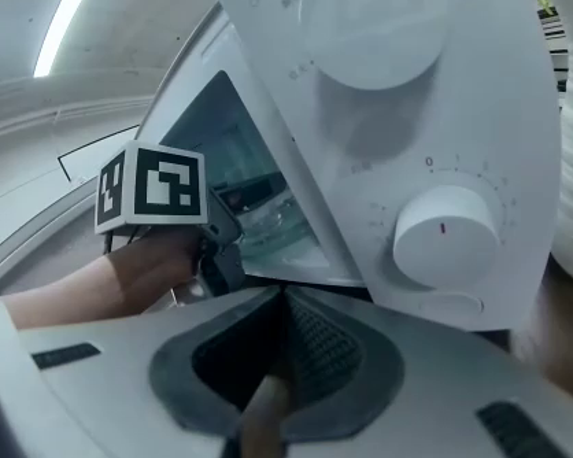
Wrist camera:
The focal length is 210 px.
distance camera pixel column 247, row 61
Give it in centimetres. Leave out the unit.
9.5
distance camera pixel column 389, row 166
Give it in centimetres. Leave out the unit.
6.8
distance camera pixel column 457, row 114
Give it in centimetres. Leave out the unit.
4.5
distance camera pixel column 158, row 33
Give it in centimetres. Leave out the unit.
246.7
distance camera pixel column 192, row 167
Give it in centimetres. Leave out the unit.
15.6
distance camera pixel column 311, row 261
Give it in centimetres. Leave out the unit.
20.4
